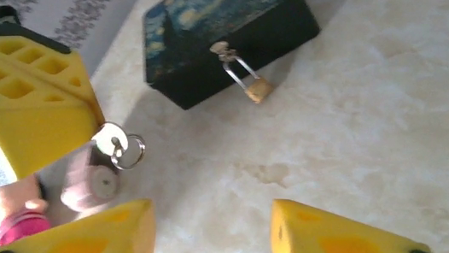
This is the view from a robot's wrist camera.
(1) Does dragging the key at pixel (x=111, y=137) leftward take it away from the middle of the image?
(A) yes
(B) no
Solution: A
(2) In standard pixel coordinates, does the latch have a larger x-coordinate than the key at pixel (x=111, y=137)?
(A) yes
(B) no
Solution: A
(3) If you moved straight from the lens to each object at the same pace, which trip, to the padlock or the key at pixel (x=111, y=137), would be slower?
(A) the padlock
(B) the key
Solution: A
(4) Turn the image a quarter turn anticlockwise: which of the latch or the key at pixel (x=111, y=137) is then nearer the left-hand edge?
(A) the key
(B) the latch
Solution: B
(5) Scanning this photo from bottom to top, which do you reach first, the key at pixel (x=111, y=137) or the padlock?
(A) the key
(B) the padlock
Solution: A
